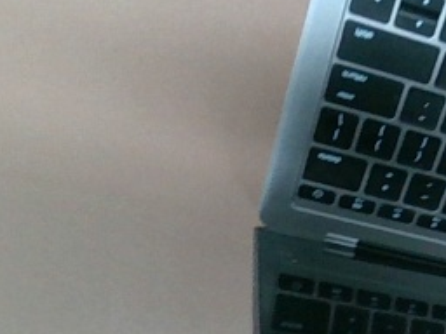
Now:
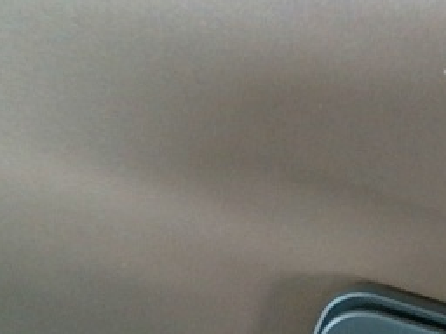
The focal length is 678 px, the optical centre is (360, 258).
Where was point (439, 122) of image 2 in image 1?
out of view
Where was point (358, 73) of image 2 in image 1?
out of view
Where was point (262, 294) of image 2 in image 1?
out of view
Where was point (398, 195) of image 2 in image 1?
out of view
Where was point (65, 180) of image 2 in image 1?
out of view
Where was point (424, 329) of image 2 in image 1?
out of view
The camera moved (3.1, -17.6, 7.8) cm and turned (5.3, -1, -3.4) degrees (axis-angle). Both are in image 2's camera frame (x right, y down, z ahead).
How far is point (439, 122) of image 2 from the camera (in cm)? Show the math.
In image 1: out of view, so can't triangulate
Depth ≈ 14.4 cm
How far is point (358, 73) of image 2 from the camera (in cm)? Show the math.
In image 1: out of view, so can't triangulate
Depth ≈ 13.9 cm
